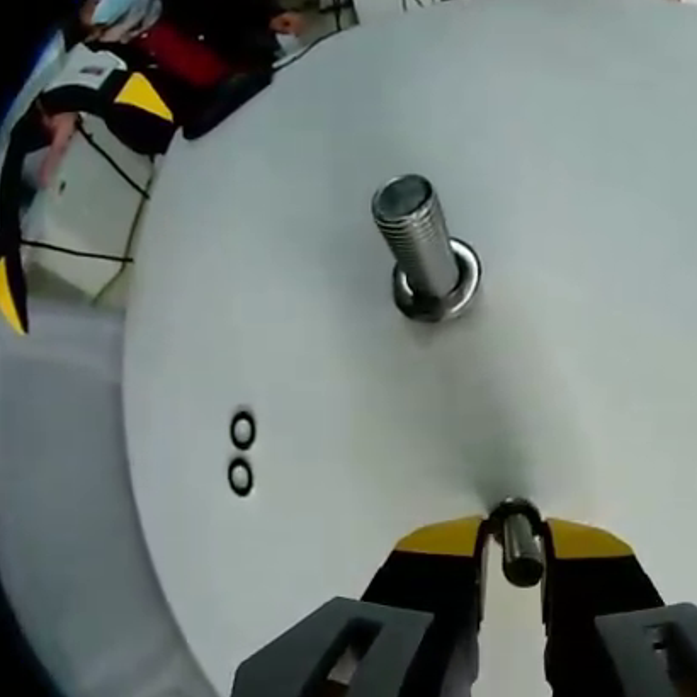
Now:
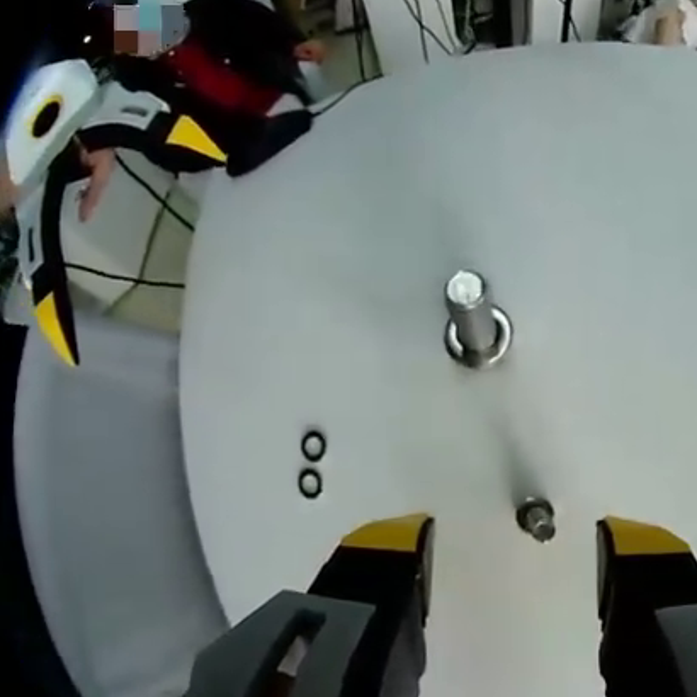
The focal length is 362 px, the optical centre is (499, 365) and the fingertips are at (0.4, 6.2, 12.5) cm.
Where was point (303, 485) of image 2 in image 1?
[234, 479]
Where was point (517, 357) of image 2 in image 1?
[488, 305]
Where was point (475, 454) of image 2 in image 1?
[432, 433]
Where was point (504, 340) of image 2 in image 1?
[469, 283]
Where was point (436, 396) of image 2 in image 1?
[386, 364]
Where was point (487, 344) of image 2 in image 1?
[446, 287]
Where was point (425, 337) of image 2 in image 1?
[378, 292]
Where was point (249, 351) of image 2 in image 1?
[187, 322]
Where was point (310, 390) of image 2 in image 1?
[251, 364]
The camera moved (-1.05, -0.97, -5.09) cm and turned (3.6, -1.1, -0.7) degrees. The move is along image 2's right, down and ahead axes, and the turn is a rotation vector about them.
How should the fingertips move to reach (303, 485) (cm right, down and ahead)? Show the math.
In image 1: (234, 479)
Lens distortion: too large to triangulate
Depth ≈ 18.9 cm
Right of the camera ≈ -11.9 cm
Down from the camera ≈ 7.3 cm
Offset = (right, down, depth) − fingertips = (-11.9, 7.3, 18.9) − (0.4, 6.2, 12.5) = (-12.3, 1.1, 6.4) cm
Would closing now pinch that exact spot? no
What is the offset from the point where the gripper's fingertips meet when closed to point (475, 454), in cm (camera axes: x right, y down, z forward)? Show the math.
In image 1: (432, 433)
Lens distortion: small
Without the rotation = (432, 433) rotated by (-3.6, 1.1, 0.7) degrees = (437, 456)
Parallax in x = 437 − 475 = -38 px
Pixels from centre = 437 − 499 = -62 px
Depth = (focal length × move right − pixels from centre × move ahead) / parallax = (362 × (-1.05) − (-62) × (-5.09)) / (-38) = (-380.1 − 315.58) / (-38) = -695.68 / (-38) = 18.3 cm
Right of the camera = (x − centre x) × depth / focal length = (475 − 499) × 18.3 / 362 = -1.2 cm
Down from the camera = (y − centre y) × depth / focal length = (454 − 365) × 18.3 / 362 = 4.5 cm
Offset = (right, down, depth) − fingertips = (-1.2, 4.5, 18.3) − (0.4, 6.2, 12.5) = (-1.6, -1.7, 5.8) cm
Would closing now pinch that exact spot? no
